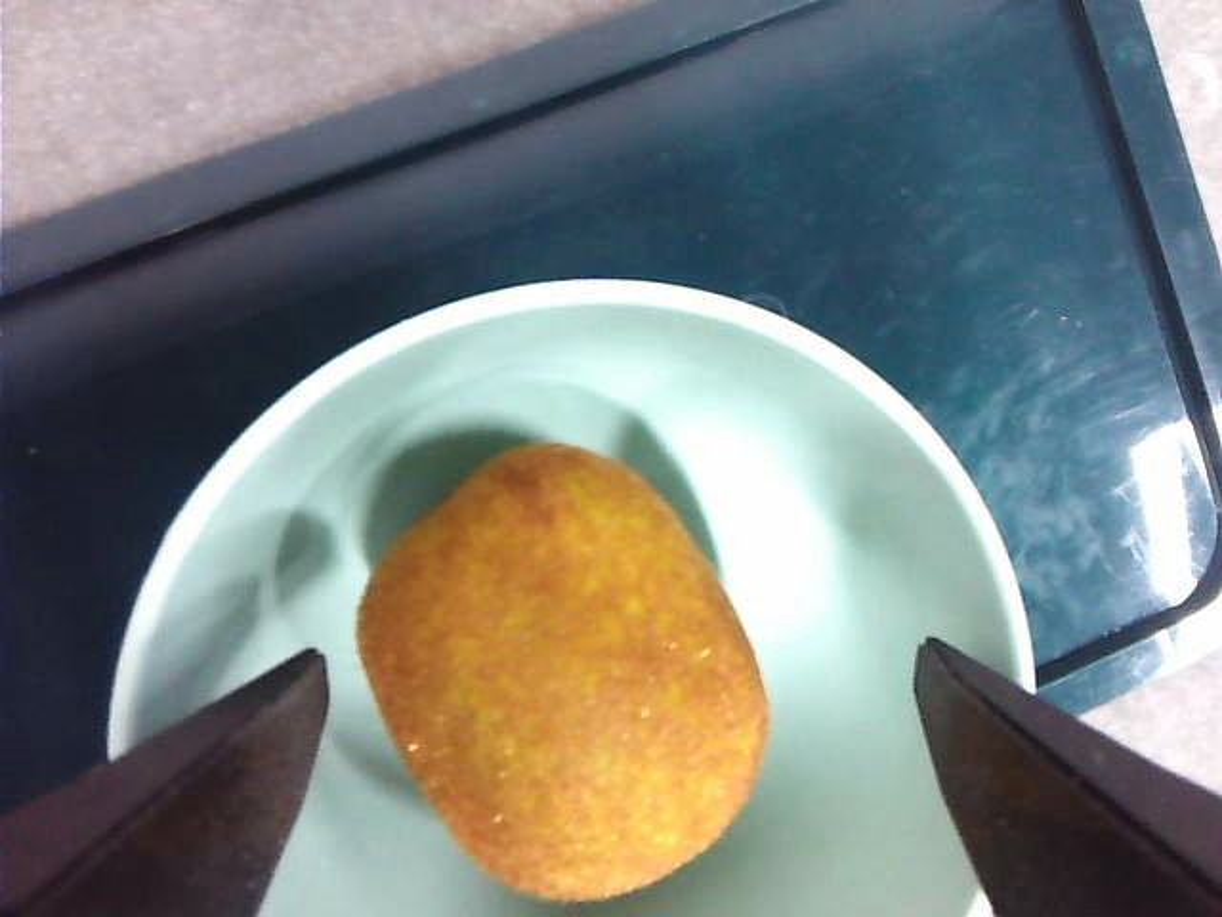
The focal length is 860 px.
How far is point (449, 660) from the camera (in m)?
0.122
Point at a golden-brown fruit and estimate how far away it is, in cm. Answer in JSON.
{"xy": [558, 658], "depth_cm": 12.2}
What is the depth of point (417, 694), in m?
0.123
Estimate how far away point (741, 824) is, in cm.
15.6
